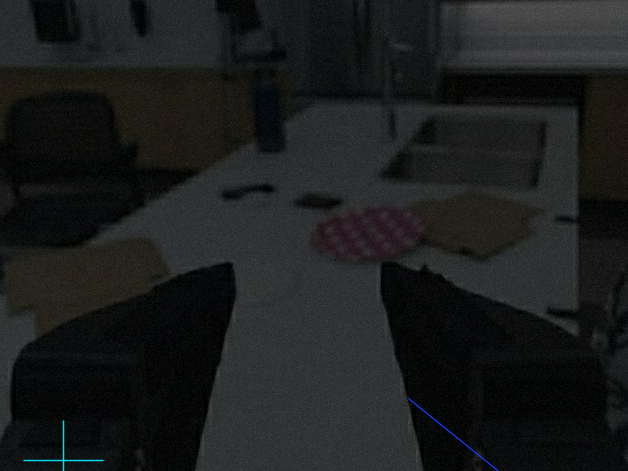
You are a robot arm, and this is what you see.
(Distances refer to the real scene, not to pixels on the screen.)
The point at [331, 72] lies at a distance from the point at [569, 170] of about 2.06 m.
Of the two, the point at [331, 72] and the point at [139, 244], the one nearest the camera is the point at [139, 244].
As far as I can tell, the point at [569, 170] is 1.52 m from the camera.
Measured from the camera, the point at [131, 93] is 4.29 m away.
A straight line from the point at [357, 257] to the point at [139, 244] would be 0.42 m long.
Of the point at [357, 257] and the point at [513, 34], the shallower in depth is the point at [357, 257].
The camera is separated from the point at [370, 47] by 3.26 m.
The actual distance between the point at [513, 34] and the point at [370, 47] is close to 0.80 m.
